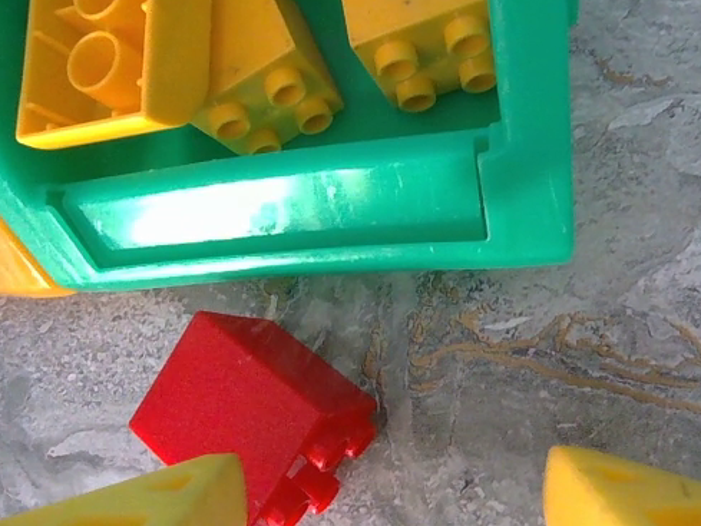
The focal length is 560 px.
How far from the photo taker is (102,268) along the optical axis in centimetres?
13.3

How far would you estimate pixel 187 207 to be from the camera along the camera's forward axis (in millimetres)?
118

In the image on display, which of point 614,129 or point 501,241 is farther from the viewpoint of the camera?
point 614,129

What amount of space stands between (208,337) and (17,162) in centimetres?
5.4

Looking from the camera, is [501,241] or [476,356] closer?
[501,241]

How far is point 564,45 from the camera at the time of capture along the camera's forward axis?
2.99 inches

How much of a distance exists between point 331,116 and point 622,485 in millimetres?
109

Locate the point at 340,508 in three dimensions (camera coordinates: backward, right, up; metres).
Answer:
(-0.139, -0.002, -0.061)

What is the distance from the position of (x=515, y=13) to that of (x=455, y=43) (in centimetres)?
4.3

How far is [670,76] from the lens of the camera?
125mm

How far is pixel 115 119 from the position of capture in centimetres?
10.8

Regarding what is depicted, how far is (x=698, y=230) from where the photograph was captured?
0.385 feet

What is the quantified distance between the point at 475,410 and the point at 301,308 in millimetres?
53

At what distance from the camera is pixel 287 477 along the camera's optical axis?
0.388 ft

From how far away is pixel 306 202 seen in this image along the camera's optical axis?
11.0 centimetres

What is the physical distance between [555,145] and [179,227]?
0.255ft

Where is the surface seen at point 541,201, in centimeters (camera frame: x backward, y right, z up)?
(-9.3, 3.2, 1.0)

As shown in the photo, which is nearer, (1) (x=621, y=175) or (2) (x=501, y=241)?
(2) (x=501, y=241)

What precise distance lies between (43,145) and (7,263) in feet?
0.13

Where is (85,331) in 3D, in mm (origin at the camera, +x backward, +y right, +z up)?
(-181, -83, -22)

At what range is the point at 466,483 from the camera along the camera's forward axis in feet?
0.42
